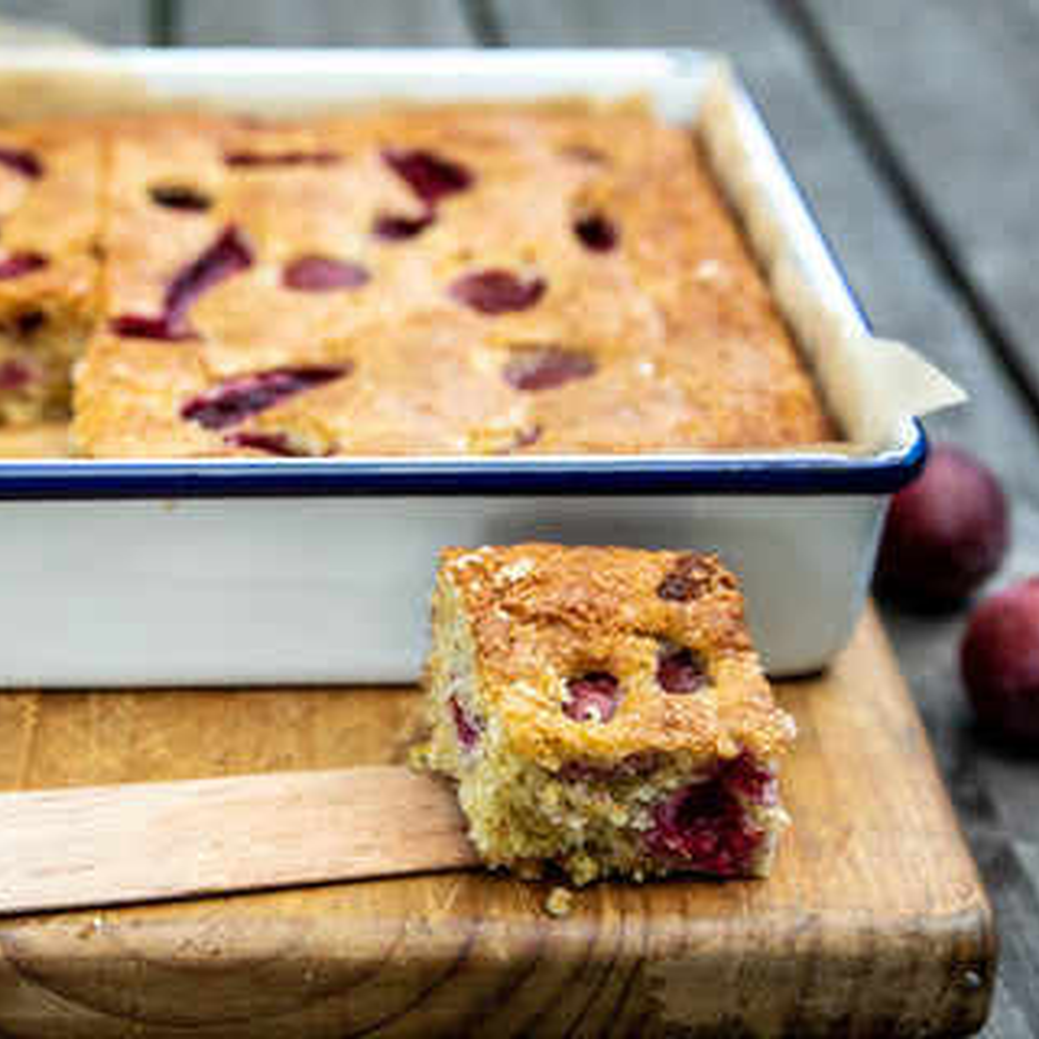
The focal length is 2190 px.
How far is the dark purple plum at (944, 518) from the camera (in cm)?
57.4
